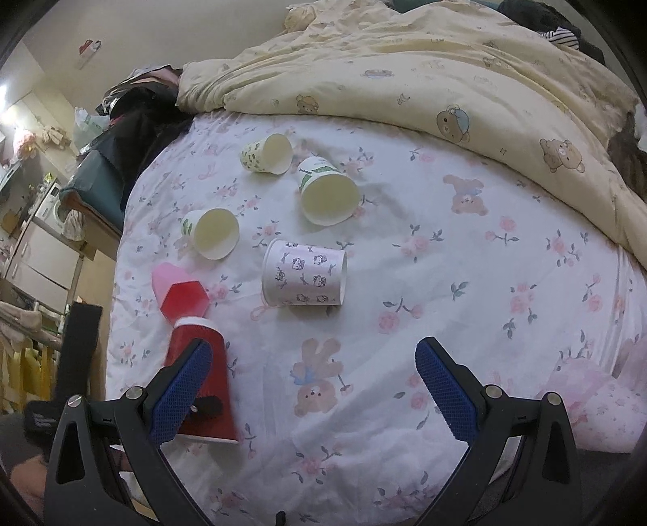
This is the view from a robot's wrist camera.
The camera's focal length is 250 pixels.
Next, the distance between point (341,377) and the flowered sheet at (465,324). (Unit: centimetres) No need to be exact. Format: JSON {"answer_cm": 12}
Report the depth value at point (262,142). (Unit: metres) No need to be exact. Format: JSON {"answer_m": 0.35}
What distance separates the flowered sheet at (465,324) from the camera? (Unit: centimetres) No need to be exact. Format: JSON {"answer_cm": 19}
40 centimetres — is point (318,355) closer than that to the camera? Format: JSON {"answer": true}
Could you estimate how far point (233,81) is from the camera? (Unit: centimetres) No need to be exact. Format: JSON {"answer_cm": 55}
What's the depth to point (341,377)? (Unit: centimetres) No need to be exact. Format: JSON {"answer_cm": 21}
